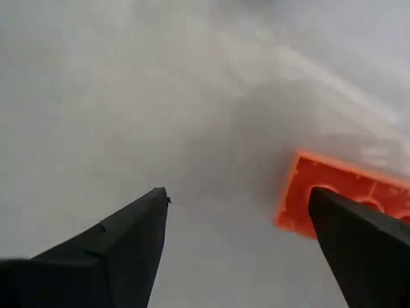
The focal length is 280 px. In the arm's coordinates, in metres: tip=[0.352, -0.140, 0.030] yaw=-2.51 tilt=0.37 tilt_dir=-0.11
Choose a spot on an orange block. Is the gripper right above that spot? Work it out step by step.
Orange block: at (359, 190)
Spot straight below the gripper: (248, 184)
Gap right in the picture: about 0.048 m
Gap up in the picture: about 0.002 m
Picture right, in the arm's axes = (cos(yaw), sin(yaw)) = (cos(-2.51), sin(-2.51)) = (-0.807, -0.590)
Picture up, in the arm's axes = (-sin(yaw), cos(yaw)) = (0.590, -0.807)
Move = gap right * picture right + gap up * picture up = 0.048 * (-0.807, -0.590) + 0.002 * (0.590, -0.807) = (-0.038, -0.030) m
Goal = tip + move = (0.352, -0.140) + (-0.038, -0.030) = (0.314, -0.170) m
Length of the move = sqrt((-0.038)^2 + (-0.030)^2) = 0.048 m
Lined up (within 0.02 m)? 0.048 >= 0.02, so no
